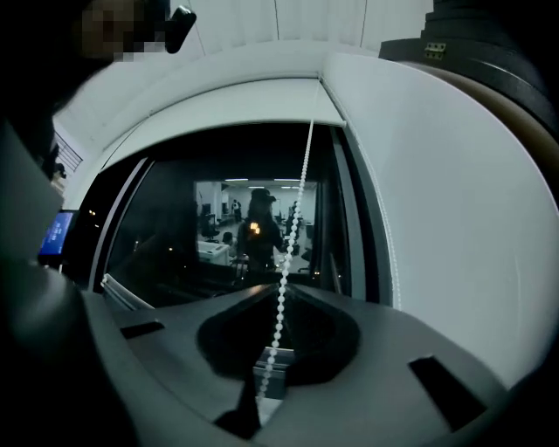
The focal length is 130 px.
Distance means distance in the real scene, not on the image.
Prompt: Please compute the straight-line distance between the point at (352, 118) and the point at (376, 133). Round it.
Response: roughly 18 cm

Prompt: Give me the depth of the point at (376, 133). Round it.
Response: It's roughly 24 cm from the lens.

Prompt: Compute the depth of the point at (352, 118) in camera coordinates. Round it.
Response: Somewhere near 35 cm.

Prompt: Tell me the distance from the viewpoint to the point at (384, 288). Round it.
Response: Maybe 18 cm.

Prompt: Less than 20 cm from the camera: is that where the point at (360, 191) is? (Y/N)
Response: N.

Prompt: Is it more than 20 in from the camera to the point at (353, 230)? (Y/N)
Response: N.

